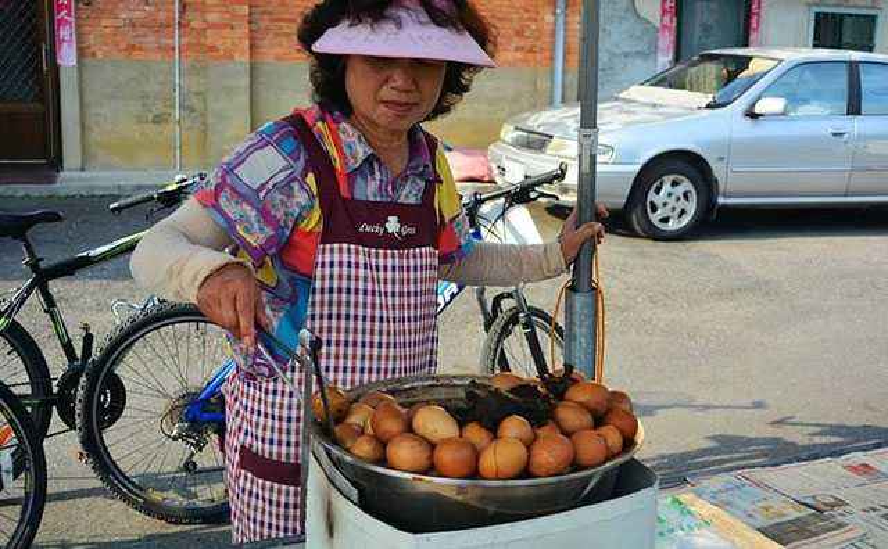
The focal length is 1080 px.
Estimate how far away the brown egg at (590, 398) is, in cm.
176.7
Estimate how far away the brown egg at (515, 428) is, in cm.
159.0
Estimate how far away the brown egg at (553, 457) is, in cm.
152.4
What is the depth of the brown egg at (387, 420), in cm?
162.8
